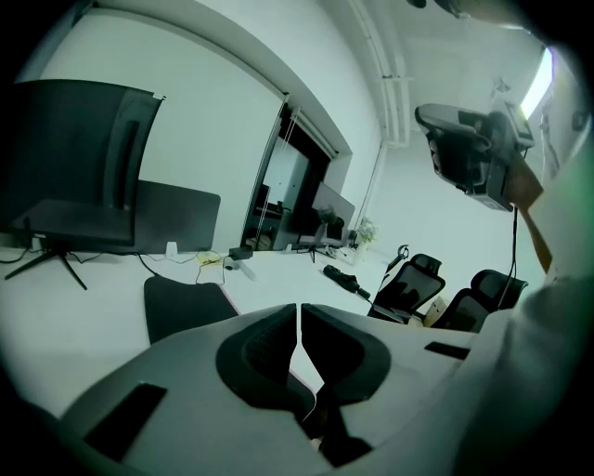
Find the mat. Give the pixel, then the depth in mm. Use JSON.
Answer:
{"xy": [181, 307], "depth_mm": 271}

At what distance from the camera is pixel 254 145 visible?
740mm

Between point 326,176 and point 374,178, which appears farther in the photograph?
point 374,178

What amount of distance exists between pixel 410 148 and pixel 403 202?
3.640 ft

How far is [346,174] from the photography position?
1403 mm

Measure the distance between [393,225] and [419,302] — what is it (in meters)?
1.671

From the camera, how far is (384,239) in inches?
93.60

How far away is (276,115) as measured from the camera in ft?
2.449

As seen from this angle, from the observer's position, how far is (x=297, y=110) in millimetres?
856

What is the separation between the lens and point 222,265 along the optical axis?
0.530 meters

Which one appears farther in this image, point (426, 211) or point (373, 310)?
point (426, 211)

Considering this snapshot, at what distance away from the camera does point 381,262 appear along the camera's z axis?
1.753 metres

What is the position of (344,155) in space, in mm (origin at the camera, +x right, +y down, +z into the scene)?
(537, -907, 1403)

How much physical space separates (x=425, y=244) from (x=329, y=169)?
213.5cm

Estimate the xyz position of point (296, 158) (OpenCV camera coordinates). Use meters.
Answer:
(-0.003, -0.742, 1.232)

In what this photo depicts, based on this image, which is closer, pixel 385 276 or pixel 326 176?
pixel 326 176

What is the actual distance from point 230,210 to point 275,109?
720 millimetres

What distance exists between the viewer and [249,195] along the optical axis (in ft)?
2.799
